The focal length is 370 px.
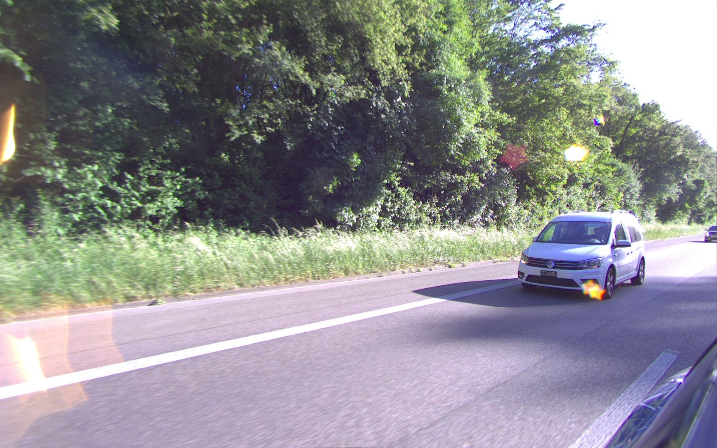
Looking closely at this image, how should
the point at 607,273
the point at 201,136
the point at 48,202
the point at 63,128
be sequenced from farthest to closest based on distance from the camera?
the point at 201,136
the point at 48,202
the point at 63,128
the point at 607,273

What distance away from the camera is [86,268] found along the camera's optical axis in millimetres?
6988

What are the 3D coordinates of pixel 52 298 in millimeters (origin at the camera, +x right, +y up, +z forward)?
(-4796, -1211, 5906)

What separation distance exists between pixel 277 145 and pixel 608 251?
10.1 metres

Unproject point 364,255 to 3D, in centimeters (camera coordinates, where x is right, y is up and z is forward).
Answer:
(30, -99, 1048)

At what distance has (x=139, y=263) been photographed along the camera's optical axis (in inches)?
289

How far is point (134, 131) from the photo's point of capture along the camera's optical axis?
9.99m

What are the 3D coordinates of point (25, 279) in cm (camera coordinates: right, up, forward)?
(-515, -91, 583)

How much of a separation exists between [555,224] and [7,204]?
13763 millimetres

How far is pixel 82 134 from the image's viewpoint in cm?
961

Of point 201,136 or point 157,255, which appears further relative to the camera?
point 201,136

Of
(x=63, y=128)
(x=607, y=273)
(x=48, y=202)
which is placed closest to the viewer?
(x=607, y=273)

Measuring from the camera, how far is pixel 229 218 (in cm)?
1195

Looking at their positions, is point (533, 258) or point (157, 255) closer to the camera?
point (157, 255)

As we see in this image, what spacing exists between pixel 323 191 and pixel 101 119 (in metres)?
6.52

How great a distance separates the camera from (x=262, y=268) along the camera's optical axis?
8.67 metres

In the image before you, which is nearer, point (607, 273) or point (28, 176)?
point (607, 273)

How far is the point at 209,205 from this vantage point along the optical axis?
11674mm

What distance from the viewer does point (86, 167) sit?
8992 millimetres

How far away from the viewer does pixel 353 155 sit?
1220 centimetres

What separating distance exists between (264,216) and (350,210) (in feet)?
13.8

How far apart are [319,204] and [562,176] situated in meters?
20.1

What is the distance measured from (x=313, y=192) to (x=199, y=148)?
14.5ft
